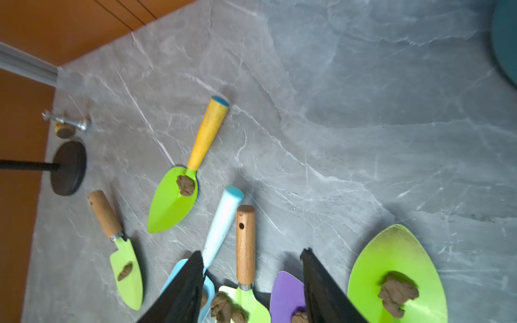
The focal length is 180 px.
* **wrist-cam TCP alignment to the purple trowel at 288,296:** 3.7 cm to the right, 12.2 cm down
* **fingertips to the yellow handle at 218,105:** 17.6 cm
* **axial distance tip to the purple trowel at 288,296:** 4.9 cm
